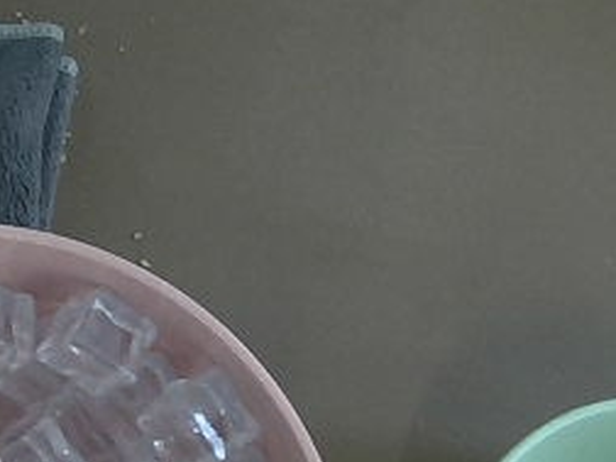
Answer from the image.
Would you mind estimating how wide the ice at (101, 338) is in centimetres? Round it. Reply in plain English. Best guess: 3cm.
